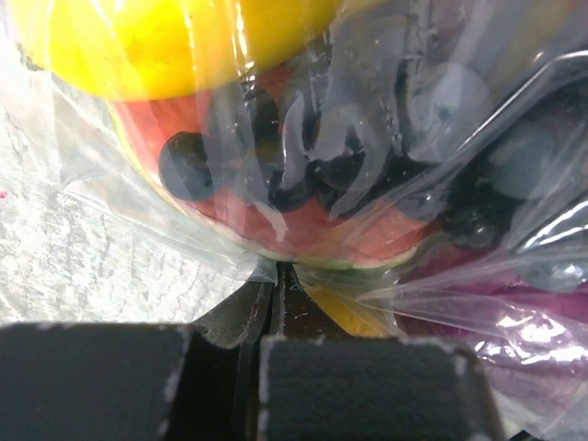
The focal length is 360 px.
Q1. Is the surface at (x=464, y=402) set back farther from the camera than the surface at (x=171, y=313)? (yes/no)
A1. No

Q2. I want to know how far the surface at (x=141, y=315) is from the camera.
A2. 18.8 cm

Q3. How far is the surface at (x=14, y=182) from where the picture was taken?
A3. 15.4 cm

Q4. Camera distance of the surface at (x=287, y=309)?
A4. 9.1 cm

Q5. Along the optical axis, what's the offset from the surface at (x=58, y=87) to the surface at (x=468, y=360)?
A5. -10.3 cm

